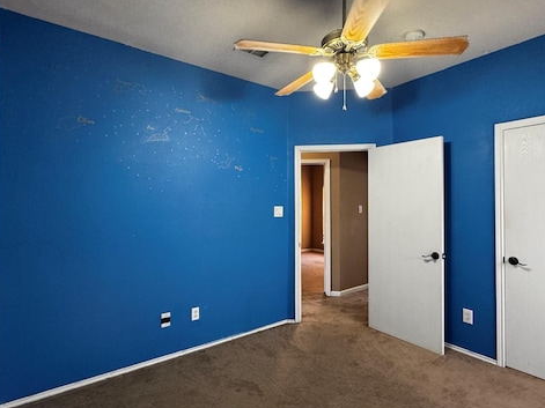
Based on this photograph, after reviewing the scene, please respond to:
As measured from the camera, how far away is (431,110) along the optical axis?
321 centimetres

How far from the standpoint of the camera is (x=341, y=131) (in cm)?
364

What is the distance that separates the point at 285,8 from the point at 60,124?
5.66ft

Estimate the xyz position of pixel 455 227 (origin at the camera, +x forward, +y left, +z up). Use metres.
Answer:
(3.02, -1.68, -0.21)

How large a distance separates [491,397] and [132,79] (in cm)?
352

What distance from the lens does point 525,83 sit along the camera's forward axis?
8.22ft

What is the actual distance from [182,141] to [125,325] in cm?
156

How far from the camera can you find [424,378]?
2512mm

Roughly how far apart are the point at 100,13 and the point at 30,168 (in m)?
1.12

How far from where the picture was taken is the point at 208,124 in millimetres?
3124

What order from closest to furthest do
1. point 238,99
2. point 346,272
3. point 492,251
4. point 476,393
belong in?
point 476,393 < point 492,251 < point 238,99 < point 346,272

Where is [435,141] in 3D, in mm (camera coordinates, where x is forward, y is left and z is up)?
(2922, -1456, 558)

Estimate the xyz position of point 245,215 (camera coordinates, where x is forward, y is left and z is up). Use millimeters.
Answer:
(3393, 259, -113)

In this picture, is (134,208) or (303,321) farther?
(303,321)

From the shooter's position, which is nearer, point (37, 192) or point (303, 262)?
point (37, 192)

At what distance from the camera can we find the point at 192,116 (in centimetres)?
303

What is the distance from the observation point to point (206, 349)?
10.1ft

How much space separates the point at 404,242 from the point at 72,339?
286 centimetres

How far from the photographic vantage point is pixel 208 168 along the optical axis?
313 cm

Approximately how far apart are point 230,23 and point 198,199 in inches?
57.8

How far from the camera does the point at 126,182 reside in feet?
8.84

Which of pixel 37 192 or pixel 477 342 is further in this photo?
pixel 477 342

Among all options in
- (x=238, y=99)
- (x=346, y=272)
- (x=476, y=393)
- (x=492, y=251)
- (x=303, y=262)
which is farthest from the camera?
(x=303, y=262)
